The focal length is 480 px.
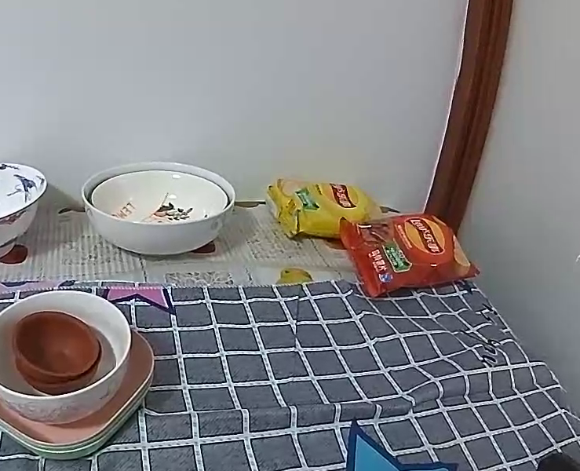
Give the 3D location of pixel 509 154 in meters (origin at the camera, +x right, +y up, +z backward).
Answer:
(0.388, 0.158, -0.779)

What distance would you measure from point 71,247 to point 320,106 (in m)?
0.440

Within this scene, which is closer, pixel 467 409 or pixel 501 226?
pixel 467 409

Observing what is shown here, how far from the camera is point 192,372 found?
43.5cm

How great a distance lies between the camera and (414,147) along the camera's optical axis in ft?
2.840

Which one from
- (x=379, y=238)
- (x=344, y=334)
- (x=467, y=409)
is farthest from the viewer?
(x=379, y=238)

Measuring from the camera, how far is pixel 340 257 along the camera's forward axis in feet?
2.245

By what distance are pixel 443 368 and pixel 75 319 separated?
38.6 cm

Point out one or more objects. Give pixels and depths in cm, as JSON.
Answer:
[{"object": "large white bowl", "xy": [156, 208], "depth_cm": 67.5}, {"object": "pink plate", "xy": [135, 380], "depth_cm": 35.7}, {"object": "green plate", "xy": [73, 450], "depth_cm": 30.0}]

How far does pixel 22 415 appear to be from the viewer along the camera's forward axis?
0.985 ft

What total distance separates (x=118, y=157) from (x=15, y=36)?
236 mm

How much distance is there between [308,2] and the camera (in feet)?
2.215

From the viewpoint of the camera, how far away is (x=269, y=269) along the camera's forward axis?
1.979ft

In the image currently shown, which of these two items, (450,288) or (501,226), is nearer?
(450,288)

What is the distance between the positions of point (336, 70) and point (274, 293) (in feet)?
1.284

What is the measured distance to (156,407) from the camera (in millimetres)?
382

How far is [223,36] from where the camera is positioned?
656 mm

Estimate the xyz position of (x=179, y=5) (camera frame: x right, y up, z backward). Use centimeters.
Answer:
(-12.7, 32.6, -61.2)
